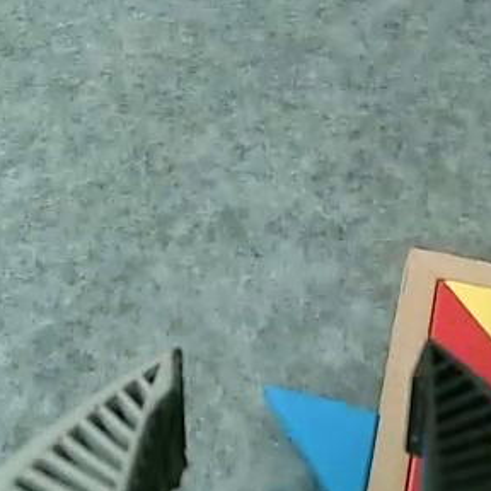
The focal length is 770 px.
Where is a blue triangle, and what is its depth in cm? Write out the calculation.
Pixel: (335, 447)
Endpoints: (307, 462), (375, 420)
Size in pixels = sqrt((375 - 307)^2 + (462 - 420)^2) = 80 px
Actual size: about 2.3 cm
Distance = focal length * actual size / size in pixels = 770 * 2.3 / 80 = 22.1 cm
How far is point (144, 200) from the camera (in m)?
0.267
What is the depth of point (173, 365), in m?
0.121
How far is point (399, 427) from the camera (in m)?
0.215
